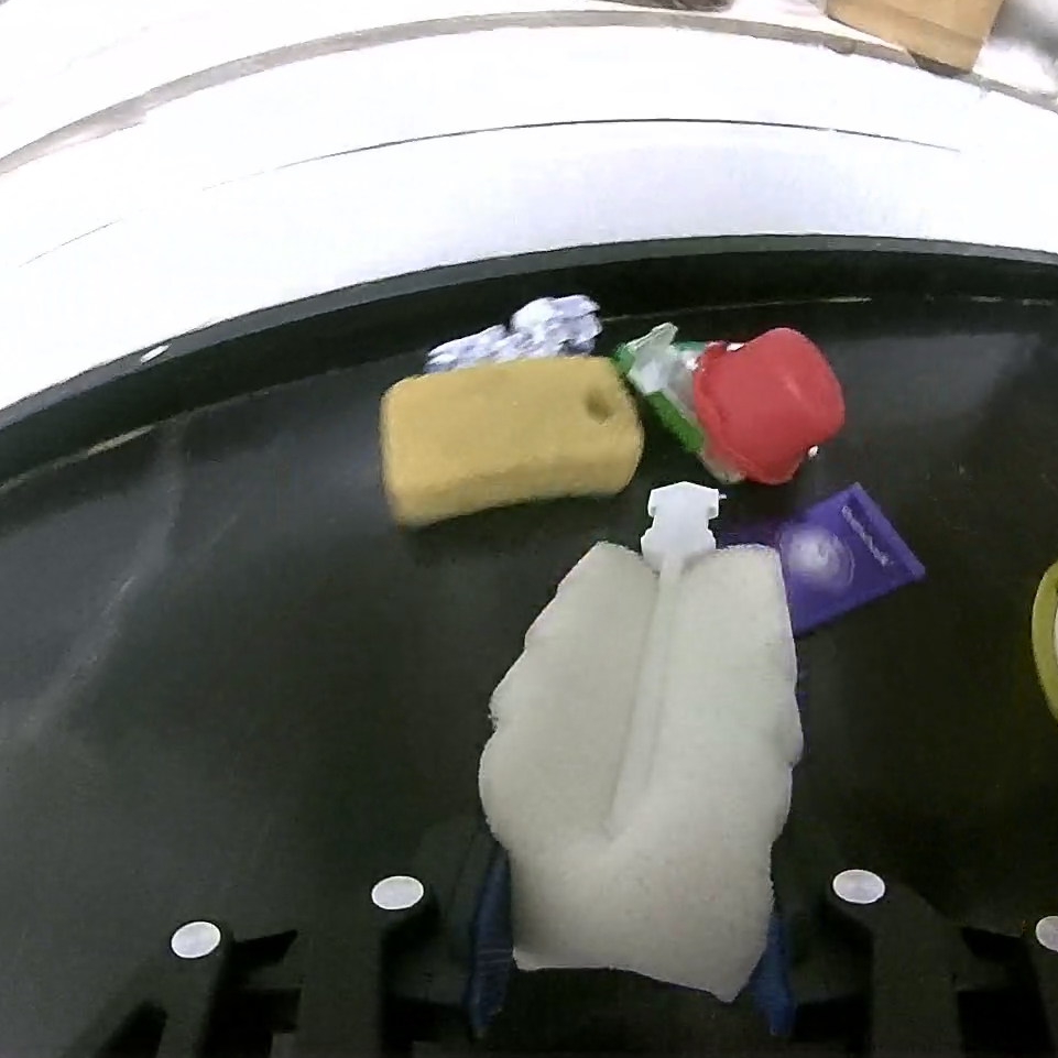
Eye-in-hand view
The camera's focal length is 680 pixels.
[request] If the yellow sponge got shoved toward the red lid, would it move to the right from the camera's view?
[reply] Yes
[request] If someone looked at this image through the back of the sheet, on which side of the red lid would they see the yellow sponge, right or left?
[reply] Right
